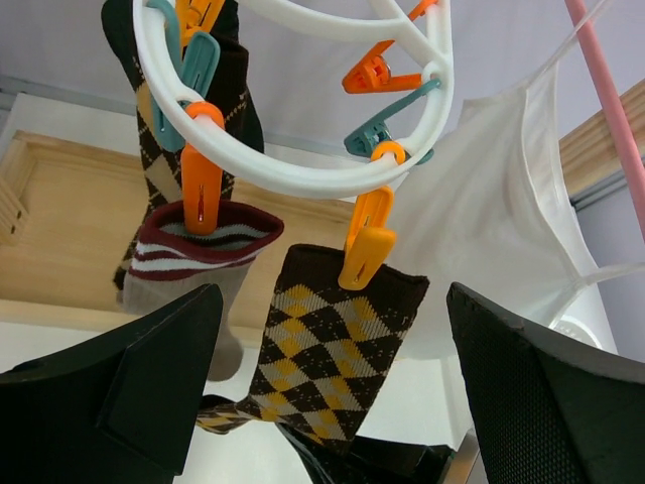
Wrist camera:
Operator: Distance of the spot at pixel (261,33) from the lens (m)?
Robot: 0.539 meters
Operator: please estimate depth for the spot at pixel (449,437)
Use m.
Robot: 0.593 meters
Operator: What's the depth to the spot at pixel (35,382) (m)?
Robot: 0.061 meters
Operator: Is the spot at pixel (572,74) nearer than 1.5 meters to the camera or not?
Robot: Yes
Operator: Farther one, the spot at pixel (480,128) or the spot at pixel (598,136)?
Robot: The spot at pixel (480,128)
